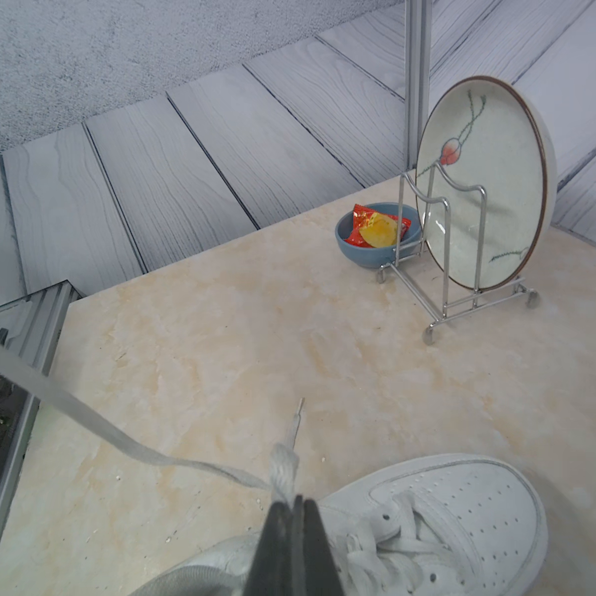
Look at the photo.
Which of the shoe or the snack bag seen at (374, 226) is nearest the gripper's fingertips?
the shoe
